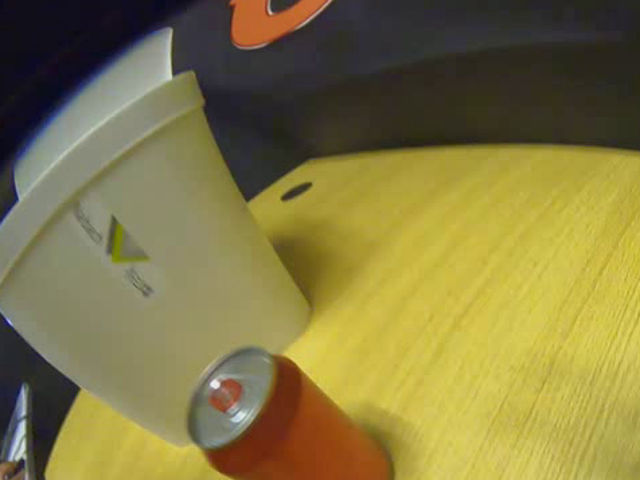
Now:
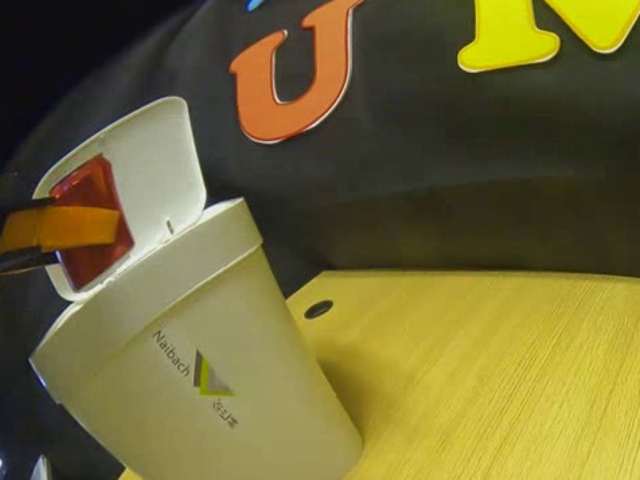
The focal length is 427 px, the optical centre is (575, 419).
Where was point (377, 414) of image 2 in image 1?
[331, 282]
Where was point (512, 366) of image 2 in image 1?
[494, 229]
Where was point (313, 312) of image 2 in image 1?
[290, 195]
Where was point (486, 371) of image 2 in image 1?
[462, 235]
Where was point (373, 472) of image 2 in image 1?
[316, 347]
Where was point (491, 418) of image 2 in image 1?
[460, 282]
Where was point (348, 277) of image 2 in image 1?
[333, 161]
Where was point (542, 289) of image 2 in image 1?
[540, 159]
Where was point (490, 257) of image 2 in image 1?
[484, 129]
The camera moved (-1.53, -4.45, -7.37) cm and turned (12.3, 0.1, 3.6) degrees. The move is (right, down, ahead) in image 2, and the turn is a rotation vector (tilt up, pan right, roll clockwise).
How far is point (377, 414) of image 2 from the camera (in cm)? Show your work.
Match in image 1: (331, 282)
Lens distortion: too large to triangulate
Depth ≈ 41.1 cm
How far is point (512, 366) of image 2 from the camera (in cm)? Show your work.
Match in image 1: (494, 229)
Lens distortion: too large to triangulate
Depth ≈ 43.8 cm
